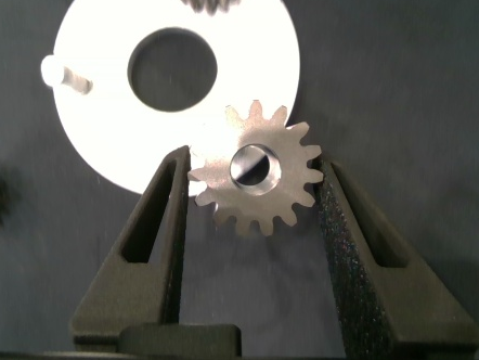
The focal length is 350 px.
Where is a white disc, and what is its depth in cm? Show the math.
Position in the image: (124, 133)
Edge pixels: (92, 84), (297, 84)
Apparent size = 297 - 92 = 205 px
Real size ≈ 11.2 cm
Distance from the camera = focal length × real size / apparent size = 350 × 11.2 / 205 = 19.1 cm
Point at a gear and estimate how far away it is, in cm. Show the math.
Position in the image: (258, 142)
Edge pixels: (213, 144), (313, 202)
Apparent size = √((313 - 213)² + (202 - 144)²) = 116 px
Real size ≈ 3.6 cm
Distance from the camera = focal length × real size / apparent size = 350 × 3.6 / 116 = 10.9 cm
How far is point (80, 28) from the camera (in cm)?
19.5
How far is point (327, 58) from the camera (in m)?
0.194
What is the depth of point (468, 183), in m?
0.187
